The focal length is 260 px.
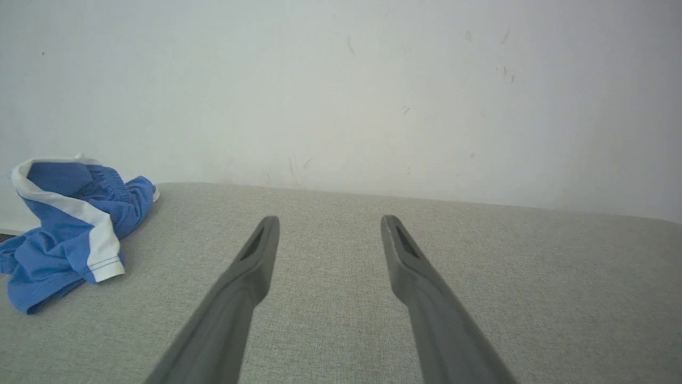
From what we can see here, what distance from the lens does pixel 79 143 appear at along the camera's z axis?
615 millimetres

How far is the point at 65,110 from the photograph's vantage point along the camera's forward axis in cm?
57.1

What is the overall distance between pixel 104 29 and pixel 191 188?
1.204 feet

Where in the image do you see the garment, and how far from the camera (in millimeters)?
(64, 229), 290 millimeters

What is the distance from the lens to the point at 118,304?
9.66 inches

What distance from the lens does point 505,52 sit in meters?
0.443

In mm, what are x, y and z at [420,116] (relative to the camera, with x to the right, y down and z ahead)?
(158, -176, 514)

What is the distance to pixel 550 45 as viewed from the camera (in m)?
0.429

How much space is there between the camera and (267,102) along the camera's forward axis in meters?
0.528

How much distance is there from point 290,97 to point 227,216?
0.917ft

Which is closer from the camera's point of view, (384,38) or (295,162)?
(384,38)

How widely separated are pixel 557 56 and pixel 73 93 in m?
0.983

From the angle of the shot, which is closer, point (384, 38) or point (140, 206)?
point (140, 206)

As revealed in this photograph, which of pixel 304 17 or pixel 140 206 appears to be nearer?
pixel 140 206

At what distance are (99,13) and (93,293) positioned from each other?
0.539 meters

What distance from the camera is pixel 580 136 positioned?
1.651 feet

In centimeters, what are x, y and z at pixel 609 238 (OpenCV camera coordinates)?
(39.9, 4.9, 36.8)

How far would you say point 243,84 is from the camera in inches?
20.21
